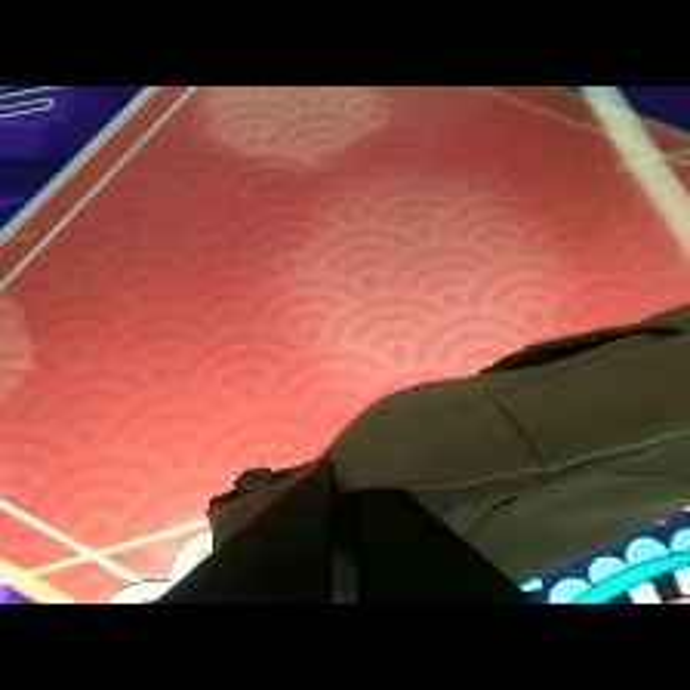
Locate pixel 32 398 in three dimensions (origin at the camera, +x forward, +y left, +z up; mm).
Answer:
(565, 221, -32)

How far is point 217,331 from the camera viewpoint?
59.4cm

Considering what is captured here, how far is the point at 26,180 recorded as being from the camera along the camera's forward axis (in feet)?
2.25

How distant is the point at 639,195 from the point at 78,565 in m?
0.56

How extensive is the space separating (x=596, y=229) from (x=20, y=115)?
0.56 m

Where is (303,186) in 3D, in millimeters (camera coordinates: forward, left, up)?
(677, 17, 156)

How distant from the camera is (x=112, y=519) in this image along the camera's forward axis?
0.51 meters

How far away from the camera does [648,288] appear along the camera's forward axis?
1.998 ft

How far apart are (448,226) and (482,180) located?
0.07 metres

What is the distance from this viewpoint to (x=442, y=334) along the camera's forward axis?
23.21 inches

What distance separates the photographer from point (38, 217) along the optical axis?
0.66m

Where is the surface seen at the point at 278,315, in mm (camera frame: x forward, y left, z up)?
(601, 35, 34)

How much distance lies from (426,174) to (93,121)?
33.1cm

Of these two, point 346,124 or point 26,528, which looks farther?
point 346,124

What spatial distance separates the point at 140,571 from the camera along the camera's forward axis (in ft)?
1.62

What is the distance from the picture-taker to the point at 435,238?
2.103 feet

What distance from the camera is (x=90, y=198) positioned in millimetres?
675

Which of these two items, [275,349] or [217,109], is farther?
[217,109]

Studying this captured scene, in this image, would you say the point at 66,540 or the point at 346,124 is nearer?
the point at 66,540

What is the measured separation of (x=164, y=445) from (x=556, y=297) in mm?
333

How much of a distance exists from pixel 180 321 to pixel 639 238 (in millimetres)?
396
